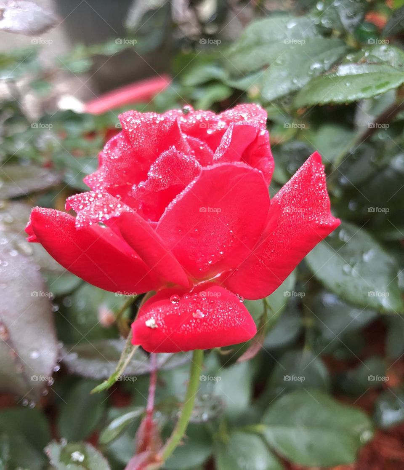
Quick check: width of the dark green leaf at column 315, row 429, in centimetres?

2.7

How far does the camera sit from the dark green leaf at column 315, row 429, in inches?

8.2

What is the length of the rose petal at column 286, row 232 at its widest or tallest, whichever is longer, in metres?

0.035

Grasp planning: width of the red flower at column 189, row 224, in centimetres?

6.9

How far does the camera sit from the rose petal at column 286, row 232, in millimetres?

132

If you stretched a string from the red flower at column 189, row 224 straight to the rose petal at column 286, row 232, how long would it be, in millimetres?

23

